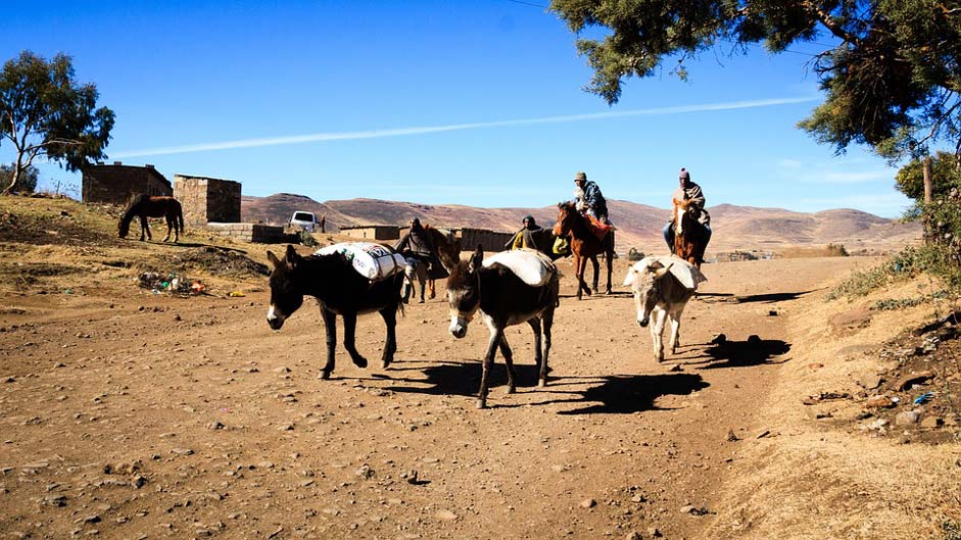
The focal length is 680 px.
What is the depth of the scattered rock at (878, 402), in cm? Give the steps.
Edge pixels: (865, 403), (895, 401)
Physical size ≈ 30.2 cm
Size in the image = √((895 - 865)² + (403 - 401)²) = 30 px
Distance from the camera = focal length × physical size / size in the image = 680 × 30.2 / 30 = 684.5 cm
